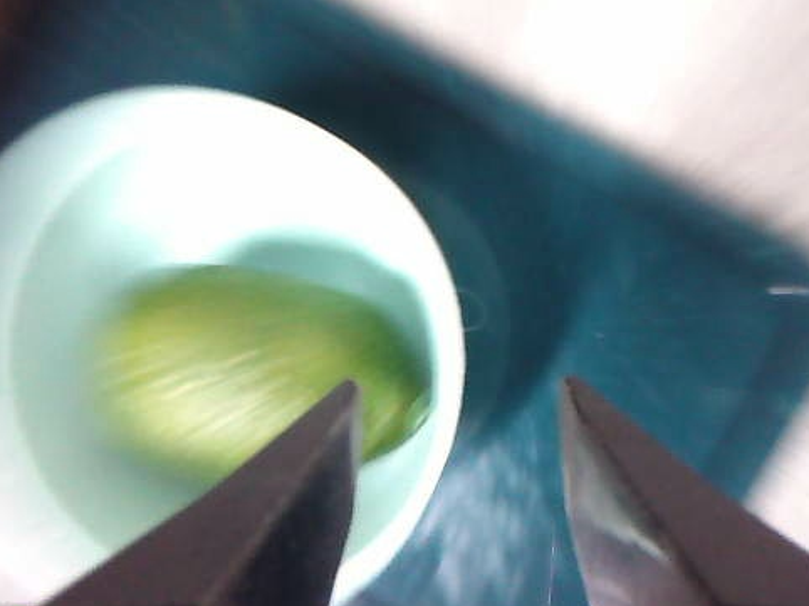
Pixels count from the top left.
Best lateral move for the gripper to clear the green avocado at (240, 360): right.
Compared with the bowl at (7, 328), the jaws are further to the right in the image.
